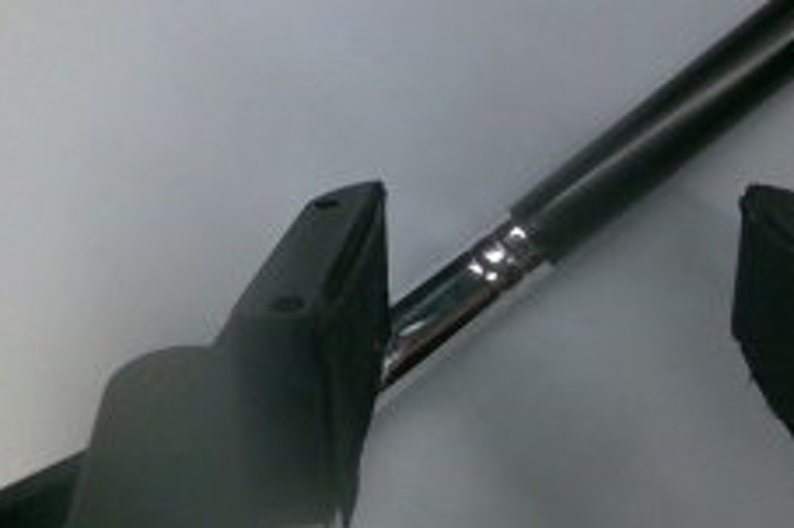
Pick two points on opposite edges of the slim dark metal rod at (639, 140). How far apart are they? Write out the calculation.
True size ≈ 1.1 cm
Endpoints: (623, 119), (667, 174)
Apparent size = √((667 − 623)² + (174 − 119)²) = 70 px
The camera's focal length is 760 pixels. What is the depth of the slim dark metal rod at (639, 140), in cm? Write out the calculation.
Depth = focal length × true size / apparent size = 760 × 1.1 / 70 = 11.9 cm
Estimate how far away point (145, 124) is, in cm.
14.1
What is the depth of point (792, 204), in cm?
9.0
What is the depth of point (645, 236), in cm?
12.4
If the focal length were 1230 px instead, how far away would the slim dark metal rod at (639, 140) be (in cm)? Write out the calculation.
Depth = focal length × true size / apparent size = 1230 × 1.1 / 70 = 19.3 cm
